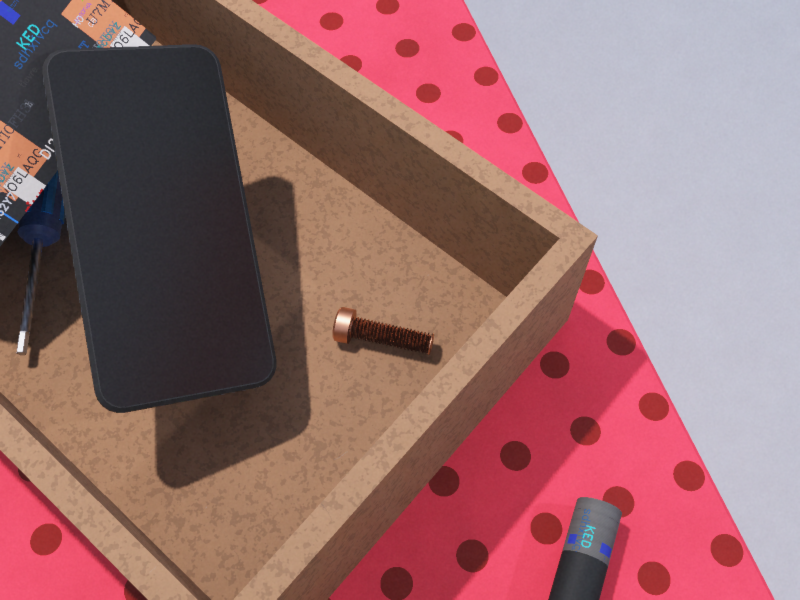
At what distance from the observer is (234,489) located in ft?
1.213

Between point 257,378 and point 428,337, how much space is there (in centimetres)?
7.9

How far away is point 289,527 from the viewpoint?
0.362 metres

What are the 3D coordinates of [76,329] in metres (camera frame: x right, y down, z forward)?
(-0.146, 0.013, 0.403)

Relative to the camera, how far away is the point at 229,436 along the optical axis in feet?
1.246

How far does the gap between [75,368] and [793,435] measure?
96.3 cm

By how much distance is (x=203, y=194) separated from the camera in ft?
1.168

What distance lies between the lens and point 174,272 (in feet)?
1.137

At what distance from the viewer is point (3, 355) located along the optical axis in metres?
0.398

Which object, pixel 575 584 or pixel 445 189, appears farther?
pixel 445 189

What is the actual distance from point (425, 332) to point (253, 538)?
0.365 feet

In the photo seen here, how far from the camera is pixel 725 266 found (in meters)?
1.216

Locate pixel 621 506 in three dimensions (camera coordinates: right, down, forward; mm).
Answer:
(91, 85, 367)

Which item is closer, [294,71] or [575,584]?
[575,584]

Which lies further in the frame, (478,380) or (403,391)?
(403,391)

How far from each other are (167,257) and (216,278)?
20 millimetres

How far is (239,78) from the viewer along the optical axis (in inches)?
17.23
